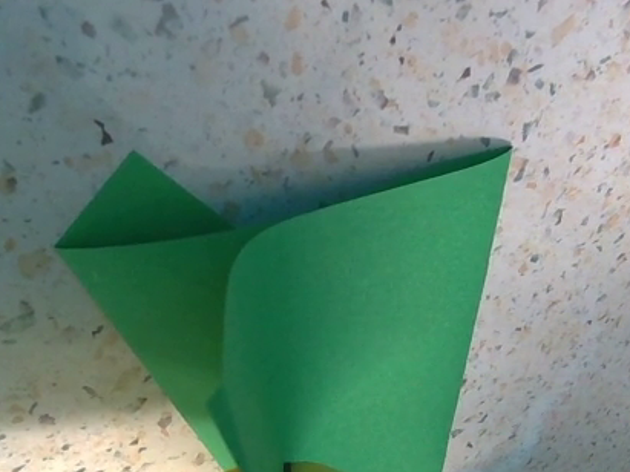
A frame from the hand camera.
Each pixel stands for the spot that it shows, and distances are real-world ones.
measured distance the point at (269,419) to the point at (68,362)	3 centimeters
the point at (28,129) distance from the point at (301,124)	4 centimeters
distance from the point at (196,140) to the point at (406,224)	4 centimeters
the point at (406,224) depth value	10 centimeters
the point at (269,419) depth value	9 centimeters
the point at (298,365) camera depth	10 centimeters
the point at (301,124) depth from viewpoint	9 centimeters
